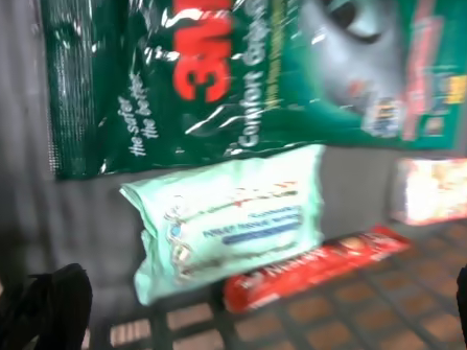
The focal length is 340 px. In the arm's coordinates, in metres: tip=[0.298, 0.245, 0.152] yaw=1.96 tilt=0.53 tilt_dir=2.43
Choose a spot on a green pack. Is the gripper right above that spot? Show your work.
Green pack: at (250, 68)
Spot straight below the gripper: (186, 178)
Error right in the image ≈ 0.040 m
Error up in the image ≈ 0.064 m
Image right, in the arm's axes = (cos(yaw), sin(yaw)) = (cos(1.96), sin(1.96)) = (-0.379, 0.925)
Image up, in the arm's axes = (-sin(yaw), cos(yaw)) = (-0.925, -0.379)
Move = error right × image right + error up × image up = 0.040 × (-0.379, 0.925) + 0.064 × (-0.925, -0.379) = (-0.074, 0.013) m
Target = tip + move = (0.298, 0.245) + (-0.074, 0.013) = (0.224, 0.258) m
Distance to move = √((-0.074)² + 0.013²) = 0.075 m
Lined up (within 0.02 m)? 0.075 ≥ 0.02, so no
